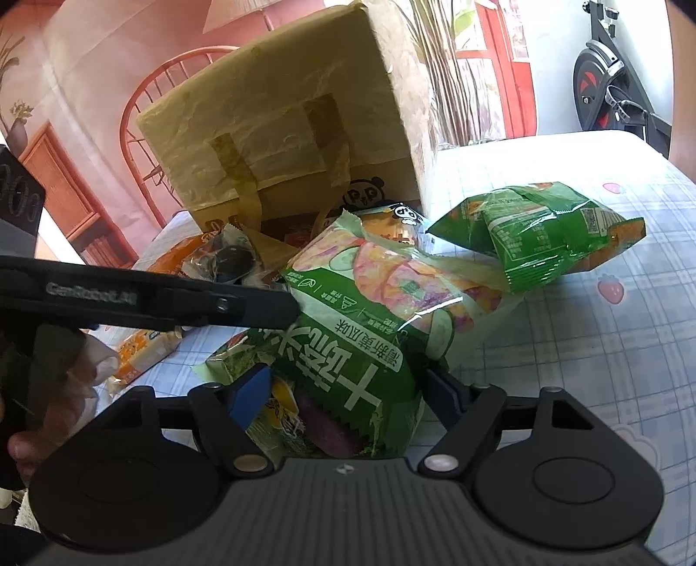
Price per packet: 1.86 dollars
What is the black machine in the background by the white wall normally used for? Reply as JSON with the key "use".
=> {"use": "exercise"}
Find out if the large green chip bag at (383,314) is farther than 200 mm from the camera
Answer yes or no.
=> no
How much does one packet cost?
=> One packet costs 1.86 dollars.
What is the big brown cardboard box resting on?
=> The cardboard box is on the table with the checked cloth.
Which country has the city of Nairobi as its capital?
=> Kenya
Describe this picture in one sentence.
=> A black robotic gripper is around a green snack packet on a table with a checked cover, with other packets and a cardboard box nearby.
